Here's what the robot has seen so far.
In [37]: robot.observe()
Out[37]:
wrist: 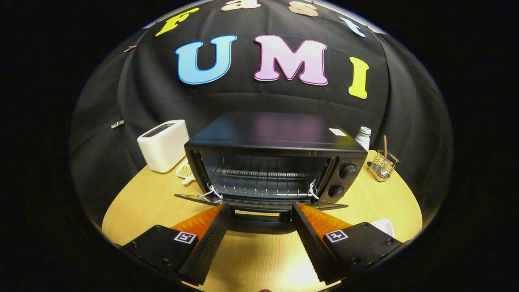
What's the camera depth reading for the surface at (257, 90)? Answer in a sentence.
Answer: The distance from the camera to the surface at (257, 90) is 55.5 cm.
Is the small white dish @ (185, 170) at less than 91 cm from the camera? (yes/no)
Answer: yes
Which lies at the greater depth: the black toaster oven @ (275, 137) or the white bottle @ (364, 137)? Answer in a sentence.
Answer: Of the black toaster oven @ (275, 137) and the white bottle @ (364, 137), the more remote from the camera is the white bottle.
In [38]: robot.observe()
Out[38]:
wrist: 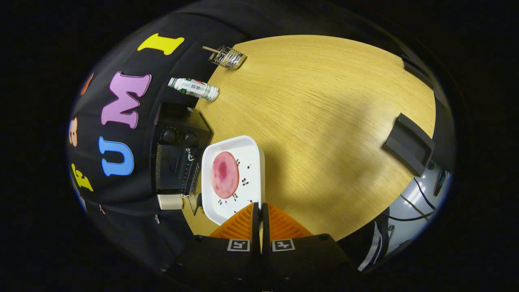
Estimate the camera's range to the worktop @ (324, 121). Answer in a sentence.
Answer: From the viewpoint of this photo, the worktop @ (324, 121) is 19.8 cm away.
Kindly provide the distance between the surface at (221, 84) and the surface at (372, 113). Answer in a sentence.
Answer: distance from the surface at (221, 84) to the surface at (372, 113) is roughly 49.3 cm
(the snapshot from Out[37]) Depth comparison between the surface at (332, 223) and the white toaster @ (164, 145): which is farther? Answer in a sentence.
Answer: Between the surface at (332, 223) and the white toaster @ (164, 145), the greater distance from the camera belongs to the white toaster @ (164, 145).
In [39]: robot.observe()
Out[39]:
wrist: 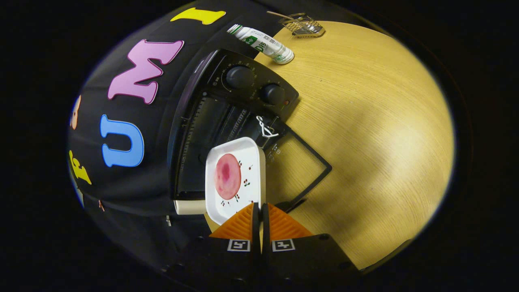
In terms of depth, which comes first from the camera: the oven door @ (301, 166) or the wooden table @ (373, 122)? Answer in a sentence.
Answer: The nearer to the camera, of the oven door @ (301, 166) and the wooden table @ (373, 122), is the wooden table.
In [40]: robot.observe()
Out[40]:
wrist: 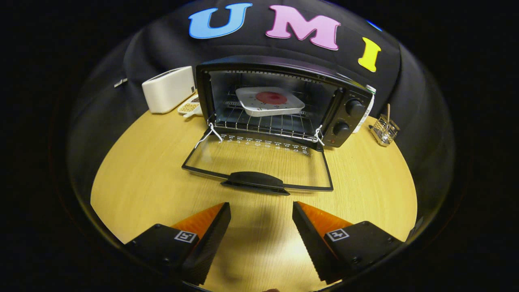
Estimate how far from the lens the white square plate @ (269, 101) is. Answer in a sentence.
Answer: The white square plate @ (269, 101) is at a depth of 29.0 cm.
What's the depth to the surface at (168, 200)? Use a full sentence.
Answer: The distance from the camera to the surface at (168, 200) comes out to 19.1 cm.
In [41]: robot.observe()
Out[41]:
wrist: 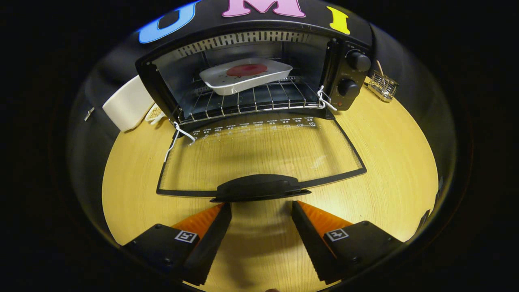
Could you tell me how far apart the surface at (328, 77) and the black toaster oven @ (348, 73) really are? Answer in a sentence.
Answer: The real-world distance between the surface at (328, 77) and the black toaster oven @ (348, 73) is approximately 3.8 cm.
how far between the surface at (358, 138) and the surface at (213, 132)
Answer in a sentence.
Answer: The straight-line distance between the surface at (358, 138) and the surface at (213, 132) is 27.9 cm.
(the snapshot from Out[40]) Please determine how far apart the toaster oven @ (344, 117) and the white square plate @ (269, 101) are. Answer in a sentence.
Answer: The segment joining the toaster oven @ (344, 117) and the white square plate @ (269, 101) has a length of 17.3 cm.
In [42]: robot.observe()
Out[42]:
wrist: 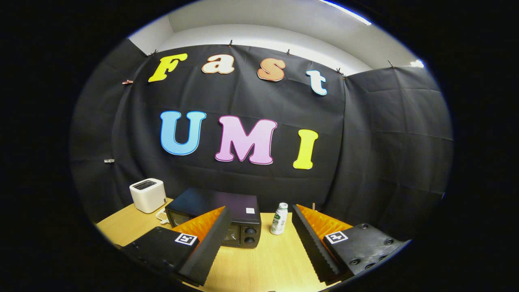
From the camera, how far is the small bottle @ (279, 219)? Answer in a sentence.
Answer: The distance between the lens and the small bottle @ (279, 219) is 46.0 cm.
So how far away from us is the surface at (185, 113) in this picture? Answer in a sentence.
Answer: The camera sees the surface at (185, 113) at a depth of 78.1 cm.
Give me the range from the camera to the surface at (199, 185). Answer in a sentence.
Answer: Along the camera's viewing axis, the surface at (199, 185) is 83.1 cm out.
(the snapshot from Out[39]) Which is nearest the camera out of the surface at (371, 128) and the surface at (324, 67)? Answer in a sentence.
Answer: Between the surface at (371, 128) and the surface at (324, 67), the lens is nearest to the surface at (371, 128).
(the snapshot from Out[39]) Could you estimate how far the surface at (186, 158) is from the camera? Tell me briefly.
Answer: The depth of the surface at (186, 158) is 20.2 cm.
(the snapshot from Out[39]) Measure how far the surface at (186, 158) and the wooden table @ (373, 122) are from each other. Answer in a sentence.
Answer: The vector from the surface at (186, 158) to the wooden table @ (373, 122) has a length of 31.7 cm.
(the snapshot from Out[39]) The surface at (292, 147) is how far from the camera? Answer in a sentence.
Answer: The surface at (292, 147) has a depth from the camera of 25.7 cm.
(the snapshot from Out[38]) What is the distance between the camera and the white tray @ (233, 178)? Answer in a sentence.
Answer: In camera coordinates, the white tray @ (233, 178) has a depth of 19.6 cm.
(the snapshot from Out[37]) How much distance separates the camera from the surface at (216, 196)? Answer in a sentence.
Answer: Measured from the camera, the surface at (216, 196) is 26.7 cm away.
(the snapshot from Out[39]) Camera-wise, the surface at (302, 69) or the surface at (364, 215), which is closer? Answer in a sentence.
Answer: Comparing the surface at (302, 69) with the surface at (364, 215), the nearer to the camera is the surface at (364, 215).
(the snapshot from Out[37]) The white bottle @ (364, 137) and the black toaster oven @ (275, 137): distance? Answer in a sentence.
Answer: The vector from the white bottle @ (364, 137) to the black toaster oven @ (275, 137) has a length of 30.2 cm.
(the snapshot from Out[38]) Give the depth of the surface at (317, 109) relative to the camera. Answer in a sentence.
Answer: Relative to the camera, the surface at (317, 109) sits at a depth of 20.5 cm.
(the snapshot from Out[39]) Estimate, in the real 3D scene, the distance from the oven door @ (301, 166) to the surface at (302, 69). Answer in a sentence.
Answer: The distance of the oven door @ (301, 166) from the surface at (302, 69) is about 25.9 cm.
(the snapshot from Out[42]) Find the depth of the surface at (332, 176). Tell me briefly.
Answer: The surface at (332, 176) is at a depth of 106.0 cm.
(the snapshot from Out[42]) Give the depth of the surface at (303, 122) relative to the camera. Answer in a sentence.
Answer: Measured from the camera, the surface at (303, 122) is 96.1 cm away.
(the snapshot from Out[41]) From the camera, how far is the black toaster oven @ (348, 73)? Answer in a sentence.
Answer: The black toaster oven @ (348, 73) lies at roughly 13.6 cm from the camera.
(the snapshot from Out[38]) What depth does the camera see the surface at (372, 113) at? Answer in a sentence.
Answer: The camera is separated from the surface at (372, 113) by 14.4 cm.
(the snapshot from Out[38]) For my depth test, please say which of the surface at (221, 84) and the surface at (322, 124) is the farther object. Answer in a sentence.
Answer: Ranking the surface at (221, 84) and the surface at (322, 124) by depth, the farther comes out as the surface at (221, 84).
